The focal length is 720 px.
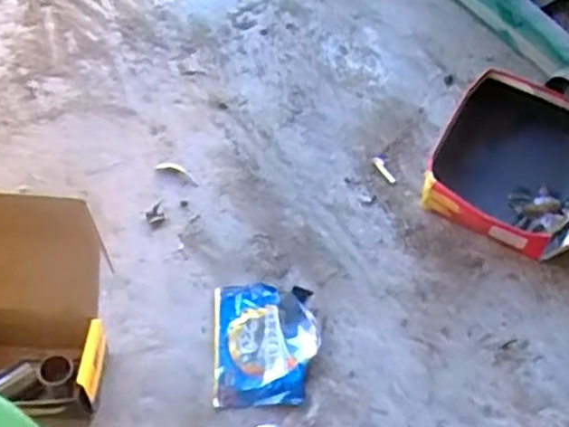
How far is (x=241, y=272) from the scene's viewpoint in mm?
736

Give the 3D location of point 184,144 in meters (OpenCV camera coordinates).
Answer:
(-0.114, -0.079, 0.836)

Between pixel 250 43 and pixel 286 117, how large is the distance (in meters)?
0.127

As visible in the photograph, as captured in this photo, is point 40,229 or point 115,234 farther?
point 115,234

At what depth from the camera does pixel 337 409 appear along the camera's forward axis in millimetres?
666

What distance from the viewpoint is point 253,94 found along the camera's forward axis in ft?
2.897

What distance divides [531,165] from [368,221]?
20.8cm

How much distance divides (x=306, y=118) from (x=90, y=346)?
383 mm

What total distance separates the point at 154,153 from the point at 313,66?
23.5 centimetres

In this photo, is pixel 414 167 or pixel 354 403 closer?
pixel 354 403

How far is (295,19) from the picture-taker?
0.959m

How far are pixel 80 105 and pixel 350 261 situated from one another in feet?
1.205

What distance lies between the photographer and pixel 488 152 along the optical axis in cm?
84.6

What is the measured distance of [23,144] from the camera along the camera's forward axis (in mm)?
815

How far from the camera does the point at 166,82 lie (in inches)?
34.42

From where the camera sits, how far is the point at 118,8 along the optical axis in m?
0.942

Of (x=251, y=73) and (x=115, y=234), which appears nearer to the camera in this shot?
(x=115, y=234)

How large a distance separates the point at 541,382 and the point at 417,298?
14.3 centimetres

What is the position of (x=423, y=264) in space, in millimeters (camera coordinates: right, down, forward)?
(146, 54, 757)

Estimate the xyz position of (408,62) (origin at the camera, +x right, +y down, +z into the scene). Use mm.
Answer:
(156, -190, 908)

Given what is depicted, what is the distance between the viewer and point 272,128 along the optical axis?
84.8 centimetres

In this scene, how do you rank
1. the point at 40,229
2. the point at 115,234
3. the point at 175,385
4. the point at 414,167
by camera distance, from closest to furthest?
the point at 40,229
the point at 175,385
the point at 115,234
the point at 414,167

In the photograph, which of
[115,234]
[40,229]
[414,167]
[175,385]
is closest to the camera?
[40,229]
